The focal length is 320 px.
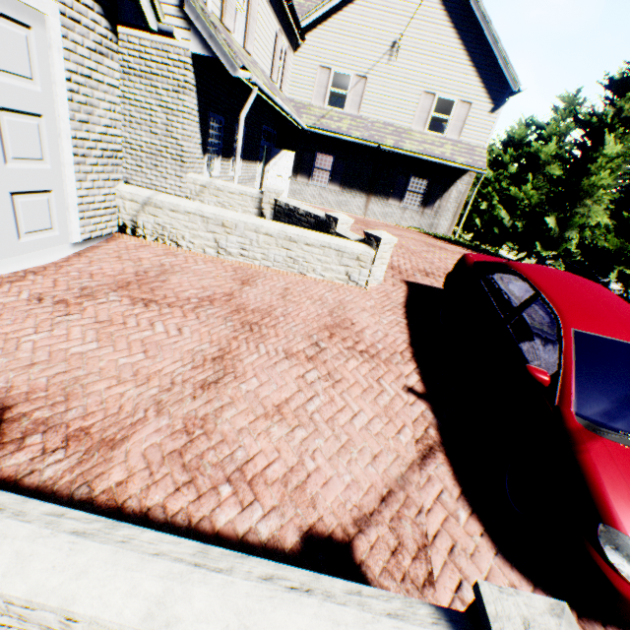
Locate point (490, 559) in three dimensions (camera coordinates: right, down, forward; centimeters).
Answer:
(154, 215, 277)

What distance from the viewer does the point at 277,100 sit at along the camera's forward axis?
897 centimetres

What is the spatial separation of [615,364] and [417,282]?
397 cm

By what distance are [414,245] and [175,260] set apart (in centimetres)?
811

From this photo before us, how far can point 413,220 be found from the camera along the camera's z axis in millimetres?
17078

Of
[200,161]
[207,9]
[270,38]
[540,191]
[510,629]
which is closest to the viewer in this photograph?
[510,629]

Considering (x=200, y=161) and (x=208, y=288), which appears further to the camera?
(x=200, y=161)

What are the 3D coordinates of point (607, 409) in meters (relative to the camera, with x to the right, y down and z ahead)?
(2.69, 0.86, 2.89)

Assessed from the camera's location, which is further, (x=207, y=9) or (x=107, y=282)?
(x=207, y=9)

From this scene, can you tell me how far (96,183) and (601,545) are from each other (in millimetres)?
7476

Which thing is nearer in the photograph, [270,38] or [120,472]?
[120,472]

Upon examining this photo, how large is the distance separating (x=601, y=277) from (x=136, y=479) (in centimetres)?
2055

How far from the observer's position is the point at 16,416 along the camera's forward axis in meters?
2.68

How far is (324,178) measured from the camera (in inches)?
803

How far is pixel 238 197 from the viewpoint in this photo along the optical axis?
26.3 ft

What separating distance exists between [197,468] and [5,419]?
1.66 meters

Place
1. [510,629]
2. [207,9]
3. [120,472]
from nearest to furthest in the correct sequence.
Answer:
[510,629]
[120,472]
[207,9]

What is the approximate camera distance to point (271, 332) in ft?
14.1

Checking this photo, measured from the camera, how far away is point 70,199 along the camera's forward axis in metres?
4.76

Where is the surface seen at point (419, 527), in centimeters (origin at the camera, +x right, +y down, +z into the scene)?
(95, 192, 284)

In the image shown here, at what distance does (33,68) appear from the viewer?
152 inches

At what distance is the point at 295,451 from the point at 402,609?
1.63 meters

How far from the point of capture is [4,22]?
3449mm
